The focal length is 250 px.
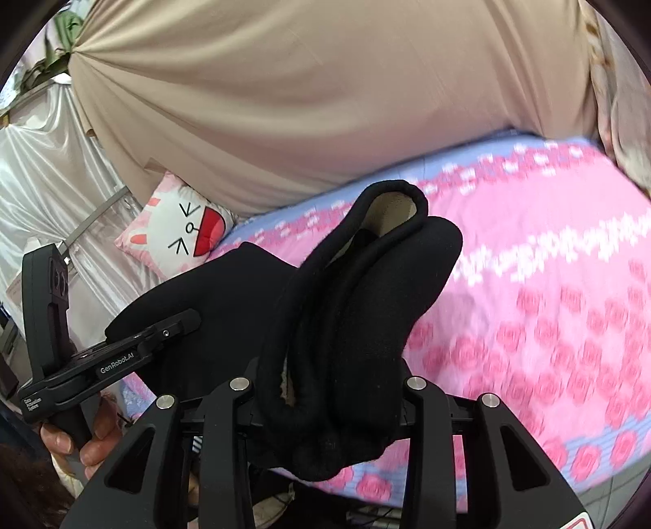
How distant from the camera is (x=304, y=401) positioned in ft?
0.225

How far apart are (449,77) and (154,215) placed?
0.973 metres

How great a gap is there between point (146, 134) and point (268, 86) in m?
0.531

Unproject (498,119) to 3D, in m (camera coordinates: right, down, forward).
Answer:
(0.403, -0.360, 0.405)

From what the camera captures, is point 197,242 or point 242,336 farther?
point 197,242

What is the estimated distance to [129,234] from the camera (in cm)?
71.9

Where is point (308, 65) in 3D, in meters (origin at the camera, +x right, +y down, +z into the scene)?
(-0.038, -0.418, 0.378)

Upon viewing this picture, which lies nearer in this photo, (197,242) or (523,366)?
(523,366)

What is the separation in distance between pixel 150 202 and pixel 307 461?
101.0 cm

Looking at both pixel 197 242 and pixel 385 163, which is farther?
pixel 197 242

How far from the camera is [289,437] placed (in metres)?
0.061

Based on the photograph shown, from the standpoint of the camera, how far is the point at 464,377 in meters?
0.204

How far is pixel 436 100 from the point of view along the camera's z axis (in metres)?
0.398

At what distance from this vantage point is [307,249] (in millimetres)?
543

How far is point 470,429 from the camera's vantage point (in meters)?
0.060

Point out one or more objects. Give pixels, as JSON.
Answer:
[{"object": "pants", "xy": [354, 293]}]

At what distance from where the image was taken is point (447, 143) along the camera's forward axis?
1.633 ft

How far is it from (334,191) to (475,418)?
703 millimetres
